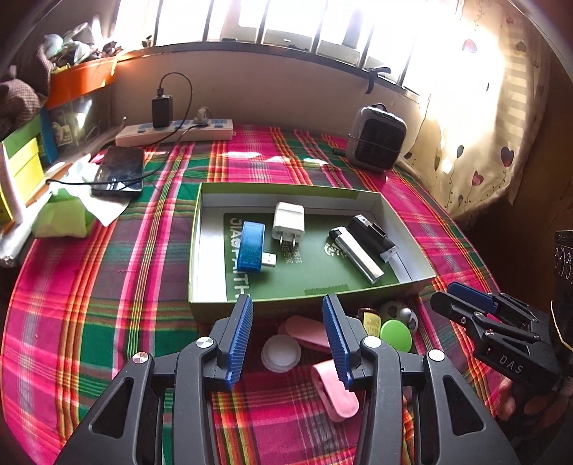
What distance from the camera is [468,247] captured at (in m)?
0.333

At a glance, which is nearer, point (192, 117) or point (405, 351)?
point (405, 351)

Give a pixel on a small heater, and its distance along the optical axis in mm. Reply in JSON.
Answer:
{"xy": [376, 138], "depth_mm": 384}

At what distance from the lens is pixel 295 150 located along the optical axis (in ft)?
1.405

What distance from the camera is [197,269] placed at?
185 millimetres

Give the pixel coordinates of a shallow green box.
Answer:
(201, 247)

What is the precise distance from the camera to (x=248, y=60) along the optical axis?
40.2cm

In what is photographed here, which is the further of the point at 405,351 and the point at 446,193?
the point at 446,193

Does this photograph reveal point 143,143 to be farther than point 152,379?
Yes

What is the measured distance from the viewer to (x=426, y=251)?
28.6 centimetres

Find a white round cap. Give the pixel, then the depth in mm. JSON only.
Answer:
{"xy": [281, 352], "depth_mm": 142}

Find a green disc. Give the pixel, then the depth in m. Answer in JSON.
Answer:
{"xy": [396, 334], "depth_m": 0.152}

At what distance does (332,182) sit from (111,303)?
354 millimetres

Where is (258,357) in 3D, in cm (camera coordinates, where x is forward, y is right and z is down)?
(15.2, -2.1, 8.7)

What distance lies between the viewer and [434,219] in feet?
1.210

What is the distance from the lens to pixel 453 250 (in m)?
0.309

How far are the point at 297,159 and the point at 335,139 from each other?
0.742 ft

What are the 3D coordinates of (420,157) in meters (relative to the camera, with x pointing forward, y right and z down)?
(0.586, 0.442, -0.282)

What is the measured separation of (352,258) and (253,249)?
0.109 meters

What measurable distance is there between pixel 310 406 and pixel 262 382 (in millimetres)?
41

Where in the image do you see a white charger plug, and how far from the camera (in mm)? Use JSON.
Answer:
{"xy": [288, 222], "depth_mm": 231}

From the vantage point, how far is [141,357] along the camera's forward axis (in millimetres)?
62

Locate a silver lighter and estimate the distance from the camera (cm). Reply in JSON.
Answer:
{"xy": [355, 256], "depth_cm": 23.1}
